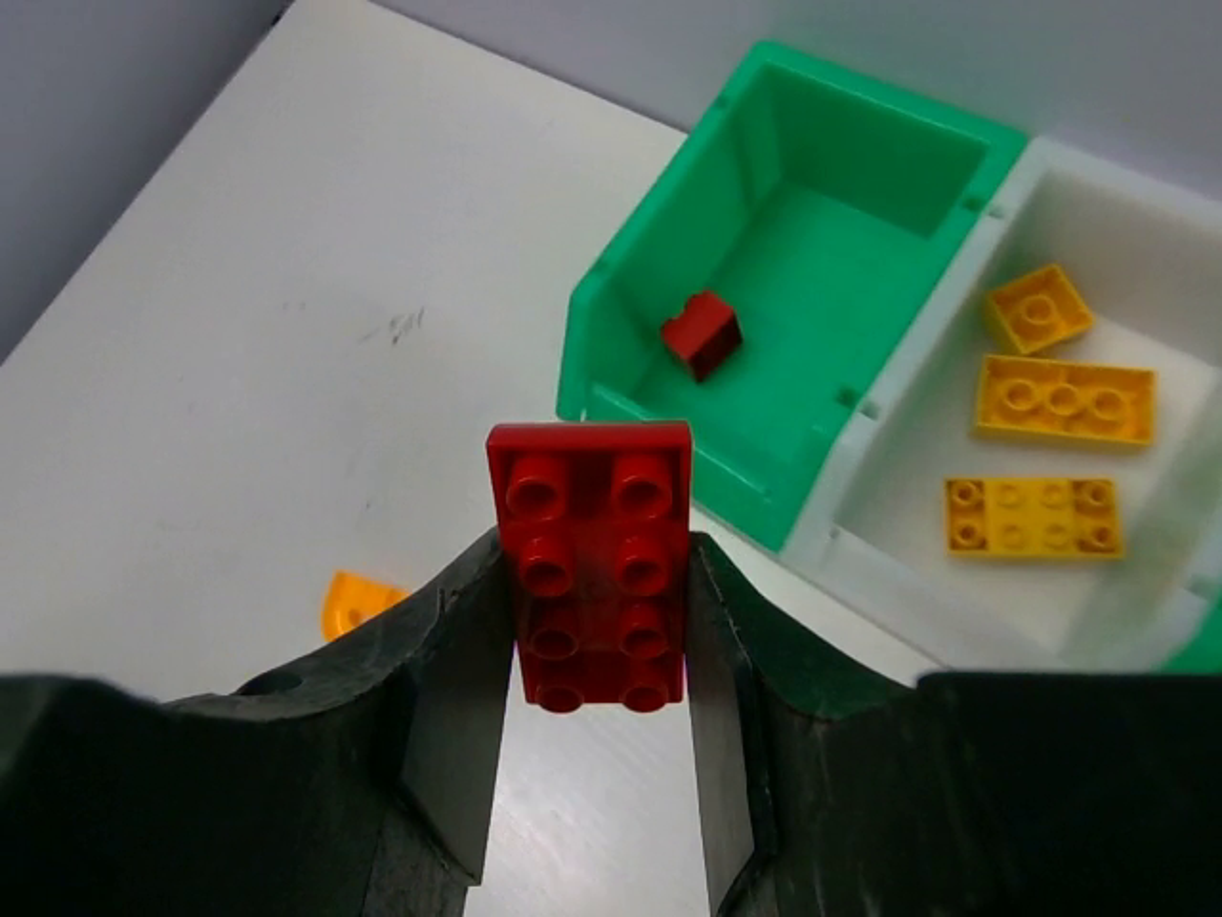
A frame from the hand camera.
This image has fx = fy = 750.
The width across the small red brick works out to 3.4 cm.
The z-distance from the camera to the white bin is 25.5 cm.
